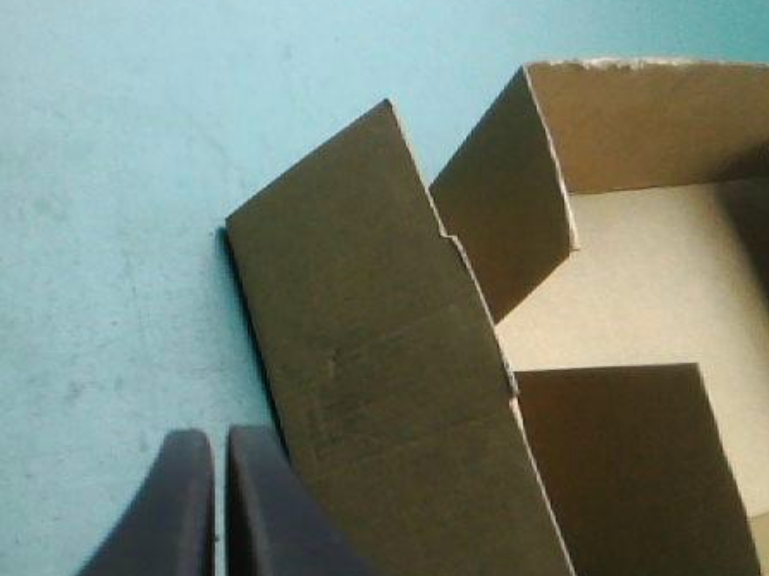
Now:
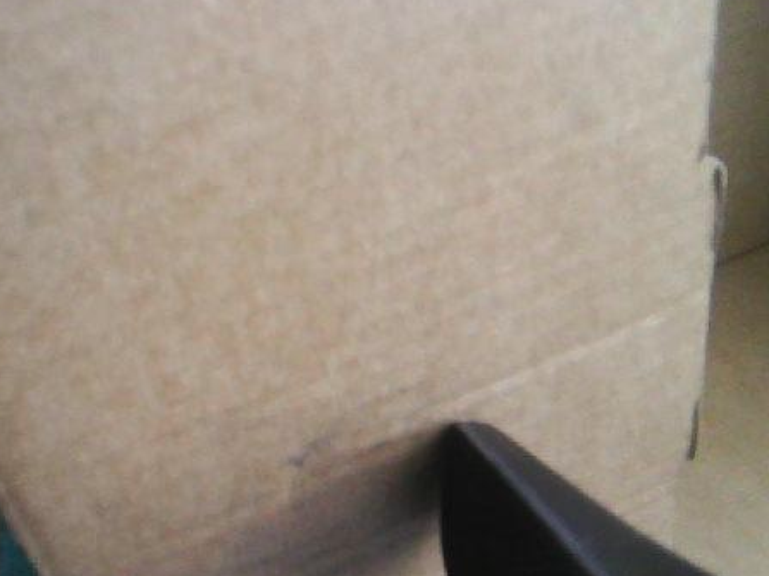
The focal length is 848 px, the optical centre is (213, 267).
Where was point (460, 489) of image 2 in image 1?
on the gripper
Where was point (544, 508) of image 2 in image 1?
on the gripper
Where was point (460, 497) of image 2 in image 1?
on the gripper
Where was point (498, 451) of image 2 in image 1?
on the gripper
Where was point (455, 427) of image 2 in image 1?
on the gripper
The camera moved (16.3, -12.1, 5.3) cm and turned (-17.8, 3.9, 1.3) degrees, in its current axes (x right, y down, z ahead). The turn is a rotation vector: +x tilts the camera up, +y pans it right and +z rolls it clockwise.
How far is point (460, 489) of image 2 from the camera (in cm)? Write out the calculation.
Same point in image 1: it moves with the camera, so can't triangulate
Depth ≈ 11.1 cm
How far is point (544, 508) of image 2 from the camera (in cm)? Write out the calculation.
Same point in image 1: it moves with the camera, so can't triangulate
Depth ≈ 9.2 cm
